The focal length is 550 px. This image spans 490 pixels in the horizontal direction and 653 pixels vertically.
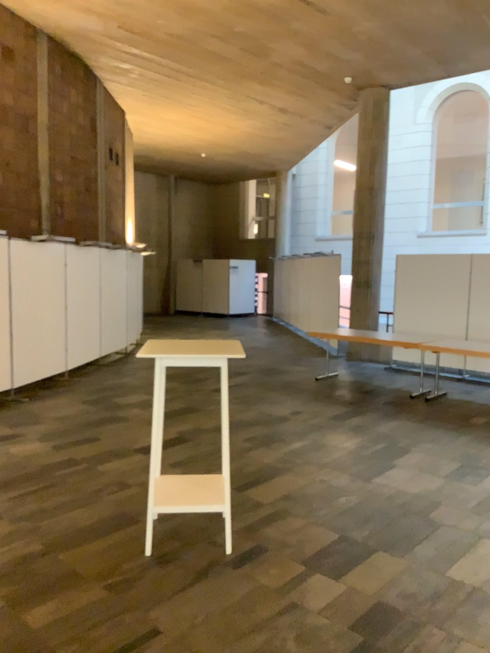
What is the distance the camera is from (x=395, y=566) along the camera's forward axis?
306 centimetres

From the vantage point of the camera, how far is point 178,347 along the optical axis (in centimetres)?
319

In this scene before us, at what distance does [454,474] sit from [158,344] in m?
2.74

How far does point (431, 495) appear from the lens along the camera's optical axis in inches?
158

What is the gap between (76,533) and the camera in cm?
335

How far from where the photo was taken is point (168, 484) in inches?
133

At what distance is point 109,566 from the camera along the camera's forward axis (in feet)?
9.82

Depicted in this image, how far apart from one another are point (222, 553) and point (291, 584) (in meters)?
0.46

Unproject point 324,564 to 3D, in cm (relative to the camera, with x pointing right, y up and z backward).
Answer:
(45, -137, -306)

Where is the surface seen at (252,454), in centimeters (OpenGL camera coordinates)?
(8, -117, -477)

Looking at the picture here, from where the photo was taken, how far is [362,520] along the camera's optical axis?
359 cm

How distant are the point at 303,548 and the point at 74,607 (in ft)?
4.29

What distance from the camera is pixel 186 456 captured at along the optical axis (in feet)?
14.9

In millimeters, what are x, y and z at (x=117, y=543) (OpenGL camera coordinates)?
(-748, -1324, -3234)

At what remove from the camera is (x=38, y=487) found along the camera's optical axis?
13.1ft
